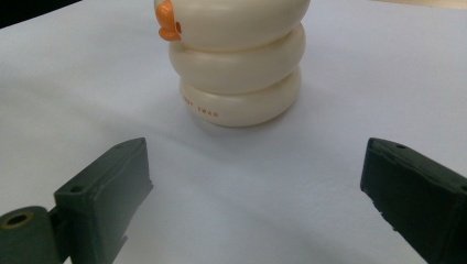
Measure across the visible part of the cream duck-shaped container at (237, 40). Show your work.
Physical size ≈ 8.7 cm
Edge pixels: (172, 63), (299, 63)
Size in pixels = 299 − 172 = 127 px
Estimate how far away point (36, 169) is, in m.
0.182
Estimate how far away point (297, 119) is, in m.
0.191
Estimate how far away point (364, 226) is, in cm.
12.9
